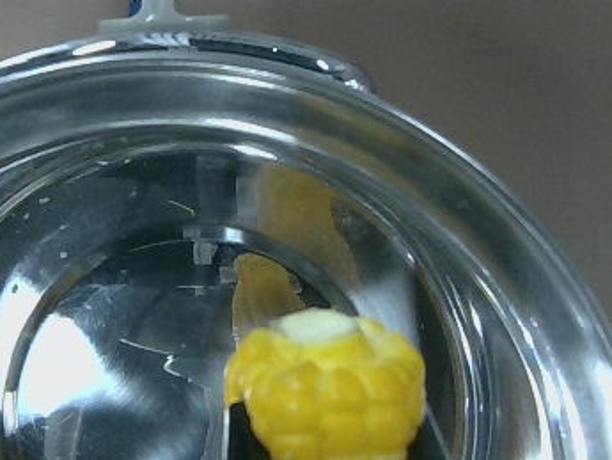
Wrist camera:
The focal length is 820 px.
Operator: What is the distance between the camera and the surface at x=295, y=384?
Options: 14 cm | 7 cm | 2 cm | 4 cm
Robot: 14 cm
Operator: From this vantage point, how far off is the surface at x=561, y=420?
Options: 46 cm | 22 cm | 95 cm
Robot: 22 cm
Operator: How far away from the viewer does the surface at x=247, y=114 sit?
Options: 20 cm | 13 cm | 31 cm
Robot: 20 cm
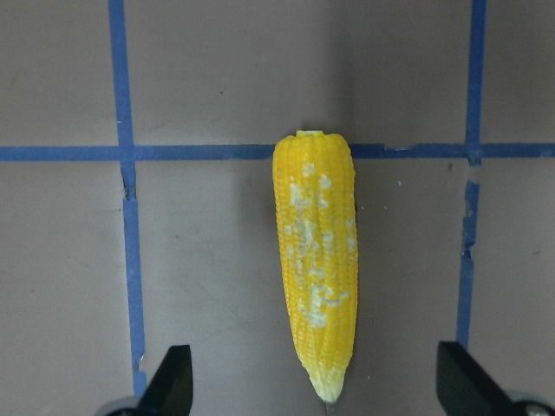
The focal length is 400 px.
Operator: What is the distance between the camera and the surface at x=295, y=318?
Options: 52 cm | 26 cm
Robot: 26 cm
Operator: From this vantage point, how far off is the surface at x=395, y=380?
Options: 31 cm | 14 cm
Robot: 31 cm
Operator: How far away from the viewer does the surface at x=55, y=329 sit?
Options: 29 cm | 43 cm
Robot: 29 cm
